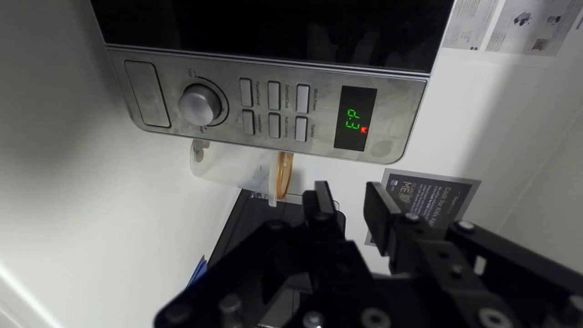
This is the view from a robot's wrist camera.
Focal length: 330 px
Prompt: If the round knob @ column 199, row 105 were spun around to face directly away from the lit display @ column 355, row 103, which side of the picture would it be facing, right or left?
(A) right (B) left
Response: B

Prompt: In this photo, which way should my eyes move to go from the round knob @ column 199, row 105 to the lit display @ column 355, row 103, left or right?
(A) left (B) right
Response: B

